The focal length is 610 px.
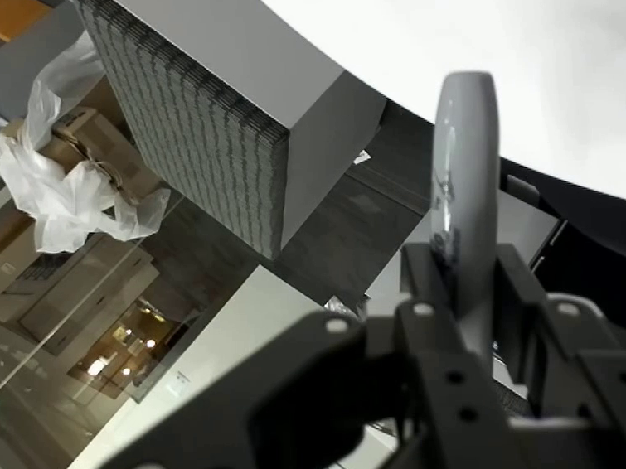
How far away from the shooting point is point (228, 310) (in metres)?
4.257

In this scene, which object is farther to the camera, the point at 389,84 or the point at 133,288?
the point at 133,288

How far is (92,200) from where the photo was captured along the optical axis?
2.090 m

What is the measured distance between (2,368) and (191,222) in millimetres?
1583

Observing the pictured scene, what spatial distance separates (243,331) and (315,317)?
4.107m

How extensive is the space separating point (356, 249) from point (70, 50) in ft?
5.328

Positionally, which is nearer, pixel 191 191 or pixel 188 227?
pixel 191 191

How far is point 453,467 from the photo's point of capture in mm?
76

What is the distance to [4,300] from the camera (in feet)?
14.206

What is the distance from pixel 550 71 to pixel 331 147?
46.11 inches

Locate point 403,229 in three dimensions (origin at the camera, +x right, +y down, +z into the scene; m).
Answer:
(0.389, -0.024, 2.599)

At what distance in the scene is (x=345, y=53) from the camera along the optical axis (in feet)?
1.266

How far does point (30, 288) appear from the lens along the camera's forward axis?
4.391 meters

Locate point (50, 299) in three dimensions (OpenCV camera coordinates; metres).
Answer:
(-1.807, 0.446, 4.344)

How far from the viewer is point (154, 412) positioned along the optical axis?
4081 millimetres

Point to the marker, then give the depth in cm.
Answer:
(466, 199), 15.4 cm

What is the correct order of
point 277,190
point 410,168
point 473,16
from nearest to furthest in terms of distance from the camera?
point 473,16
point 277,190
point 410,168

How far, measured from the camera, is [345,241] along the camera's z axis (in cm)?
318.0
